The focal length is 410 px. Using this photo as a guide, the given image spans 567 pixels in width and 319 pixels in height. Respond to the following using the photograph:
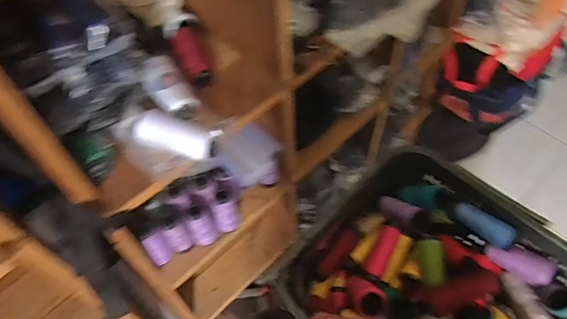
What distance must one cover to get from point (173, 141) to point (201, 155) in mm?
47

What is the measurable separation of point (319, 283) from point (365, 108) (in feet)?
1.349

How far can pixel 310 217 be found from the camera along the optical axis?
107.3 centimetres

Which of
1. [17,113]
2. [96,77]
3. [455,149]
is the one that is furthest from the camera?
[455,149]

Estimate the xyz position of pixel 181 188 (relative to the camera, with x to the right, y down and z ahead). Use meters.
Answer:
(-0.191, 0.054, 0.775)

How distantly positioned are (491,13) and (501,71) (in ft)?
0.534

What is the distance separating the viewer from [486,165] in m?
1.773

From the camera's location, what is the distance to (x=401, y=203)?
2.579ft

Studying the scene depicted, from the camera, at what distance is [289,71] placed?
2.134ft

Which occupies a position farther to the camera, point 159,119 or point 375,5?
point 375,5

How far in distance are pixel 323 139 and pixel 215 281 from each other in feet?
1.546

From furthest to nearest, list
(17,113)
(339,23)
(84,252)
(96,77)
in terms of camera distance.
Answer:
(339,23) > (84,252) > (96,77) > (17,113)

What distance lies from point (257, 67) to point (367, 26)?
21.2 cm

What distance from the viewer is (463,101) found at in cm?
131.1

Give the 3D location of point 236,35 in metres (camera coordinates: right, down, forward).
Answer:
(-0.075, -0.197, 0.657)

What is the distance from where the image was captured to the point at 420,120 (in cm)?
141.9

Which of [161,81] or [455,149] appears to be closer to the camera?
[161,81]

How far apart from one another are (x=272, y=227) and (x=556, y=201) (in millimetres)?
1269

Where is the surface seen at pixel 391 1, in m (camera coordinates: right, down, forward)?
(0.188, -0.274, 0.719)

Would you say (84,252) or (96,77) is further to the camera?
(84,252)

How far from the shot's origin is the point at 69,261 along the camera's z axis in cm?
57.0

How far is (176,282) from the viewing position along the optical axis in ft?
2.702

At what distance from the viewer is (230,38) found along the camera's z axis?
67.3 centimetres
